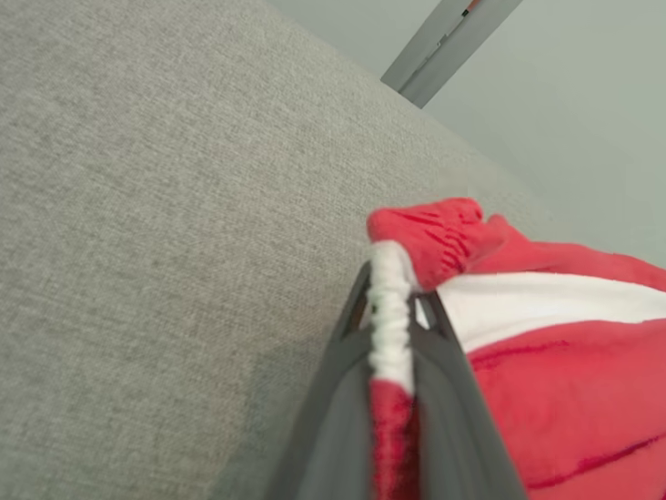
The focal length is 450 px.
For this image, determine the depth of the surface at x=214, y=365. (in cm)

11.5 cm

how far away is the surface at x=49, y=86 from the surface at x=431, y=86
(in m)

0.538 m

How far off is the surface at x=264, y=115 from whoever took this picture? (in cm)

18.5 cm

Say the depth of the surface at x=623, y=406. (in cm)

14.3 cm

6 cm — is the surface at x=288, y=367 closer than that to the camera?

no

